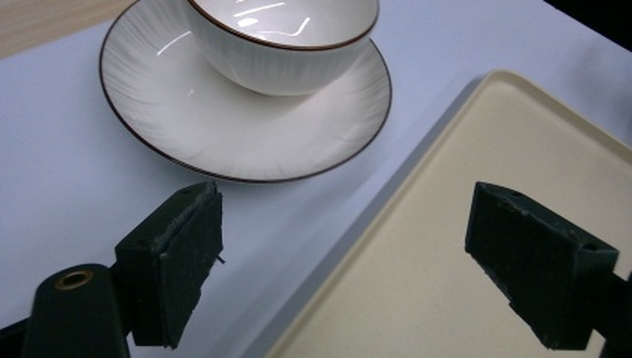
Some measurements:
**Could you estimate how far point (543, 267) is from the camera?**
2.8 in.

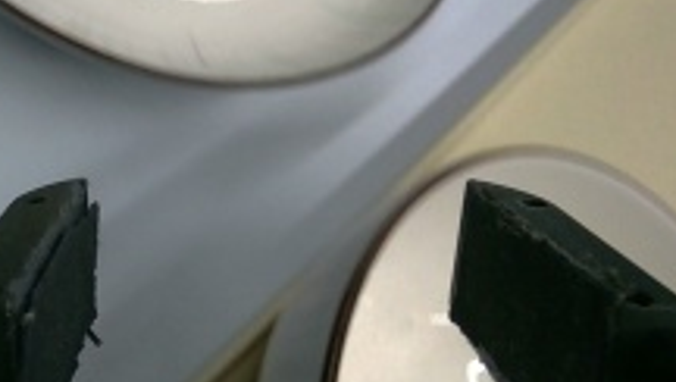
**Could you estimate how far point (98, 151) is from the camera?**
6.5 in.

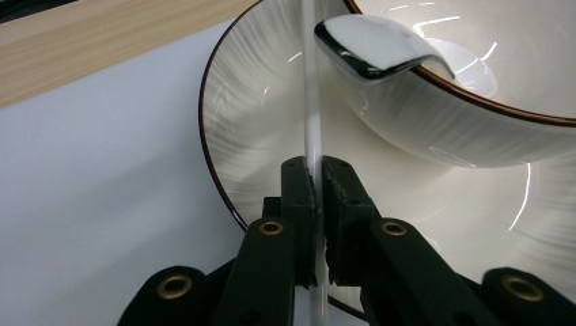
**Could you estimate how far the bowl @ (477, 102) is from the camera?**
2.9 in.

